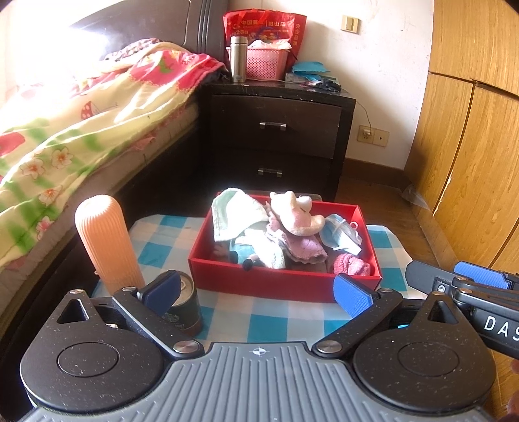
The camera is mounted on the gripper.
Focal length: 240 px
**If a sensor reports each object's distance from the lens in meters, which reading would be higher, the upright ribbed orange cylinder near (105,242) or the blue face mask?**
The blue face mask.

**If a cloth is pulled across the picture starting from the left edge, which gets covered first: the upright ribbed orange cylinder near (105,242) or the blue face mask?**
The upright ribbed orange cylinder.

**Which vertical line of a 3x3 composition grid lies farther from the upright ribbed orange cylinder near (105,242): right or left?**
Right.

